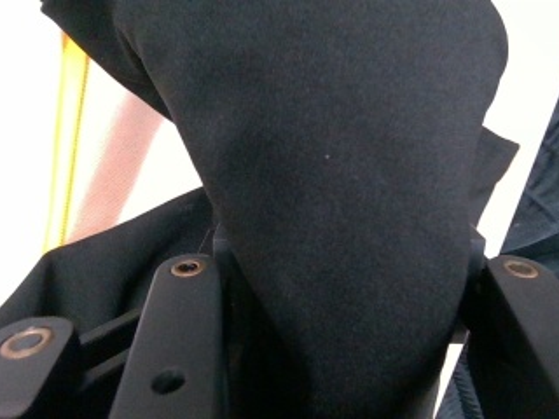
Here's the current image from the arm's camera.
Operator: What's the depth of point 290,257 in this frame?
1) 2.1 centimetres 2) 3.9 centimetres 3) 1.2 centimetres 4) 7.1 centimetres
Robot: 4
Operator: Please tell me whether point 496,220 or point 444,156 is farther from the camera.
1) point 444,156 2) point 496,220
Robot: 2
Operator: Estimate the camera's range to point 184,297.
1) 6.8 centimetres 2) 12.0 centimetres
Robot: 1
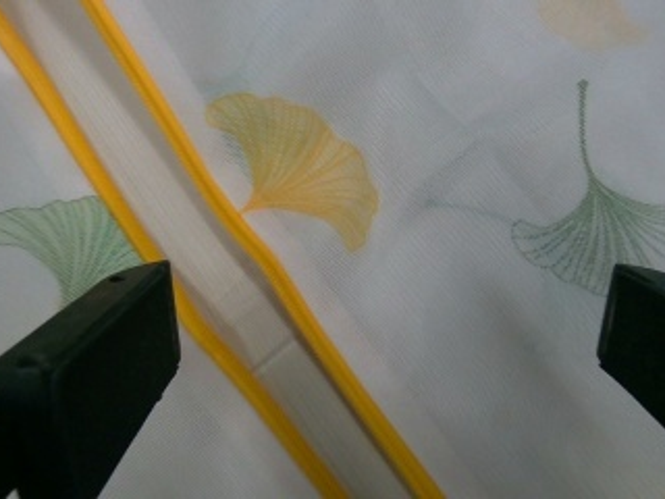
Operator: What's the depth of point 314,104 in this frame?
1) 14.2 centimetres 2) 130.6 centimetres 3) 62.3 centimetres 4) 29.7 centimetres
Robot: 1
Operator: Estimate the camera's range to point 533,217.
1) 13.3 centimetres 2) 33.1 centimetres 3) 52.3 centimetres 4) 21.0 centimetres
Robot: 1
